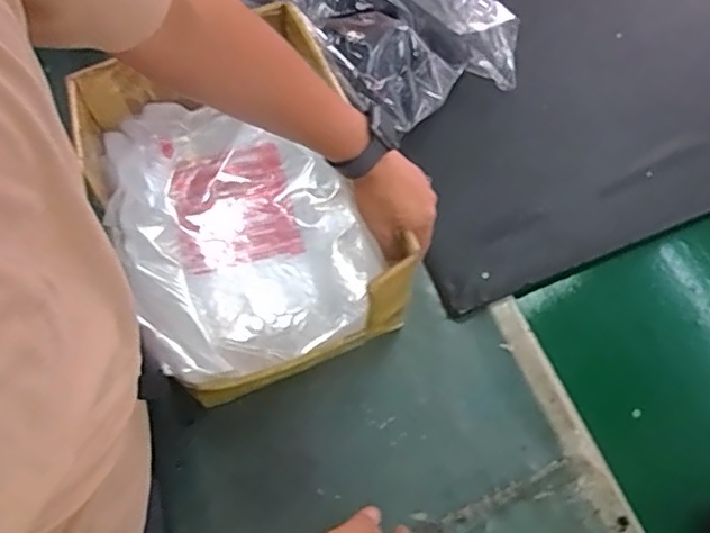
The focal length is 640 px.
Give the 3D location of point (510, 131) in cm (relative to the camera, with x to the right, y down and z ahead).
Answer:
(24.1, -21.0, 98.5)

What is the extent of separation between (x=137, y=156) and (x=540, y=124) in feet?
1.984

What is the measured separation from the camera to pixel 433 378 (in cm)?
85.2

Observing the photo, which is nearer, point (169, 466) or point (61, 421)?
point (61, 421)

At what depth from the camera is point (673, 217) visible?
2.963 feet

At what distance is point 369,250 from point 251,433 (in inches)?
11.26

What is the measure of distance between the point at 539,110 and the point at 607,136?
11.1 cm

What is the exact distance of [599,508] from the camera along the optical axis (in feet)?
2.539

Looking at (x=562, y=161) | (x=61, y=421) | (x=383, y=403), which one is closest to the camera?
(x=61, y=421)

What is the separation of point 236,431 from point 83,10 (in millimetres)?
579

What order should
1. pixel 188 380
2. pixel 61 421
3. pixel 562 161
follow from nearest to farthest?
1. pixel 61 421
2. pixel 188 380
3. pixel 562 161

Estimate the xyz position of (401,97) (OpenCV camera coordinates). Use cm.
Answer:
(6.7, -24.3, 91.7)

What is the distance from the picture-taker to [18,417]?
30.9 centimetres

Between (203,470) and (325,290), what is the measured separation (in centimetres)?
27.7

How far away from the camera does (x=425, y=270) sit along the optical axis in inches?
35.40

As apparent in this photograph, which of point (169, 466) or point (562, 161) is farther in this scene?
point (562, 161)

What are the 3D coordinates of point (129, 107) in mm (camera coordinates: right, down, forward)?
(-303, -214, 869)

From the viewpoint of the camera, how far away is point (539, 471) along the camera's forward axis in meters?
0.800

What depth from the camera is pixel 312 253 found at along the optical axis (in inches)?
34.48

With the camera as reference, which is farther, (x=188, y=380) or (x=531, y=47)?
(x=531, y=47)

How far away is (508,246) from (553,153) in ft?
0.608

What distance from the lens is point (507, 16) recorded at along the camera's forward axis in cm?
103.1

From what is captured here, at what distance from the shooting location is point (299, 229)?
2.915 ft
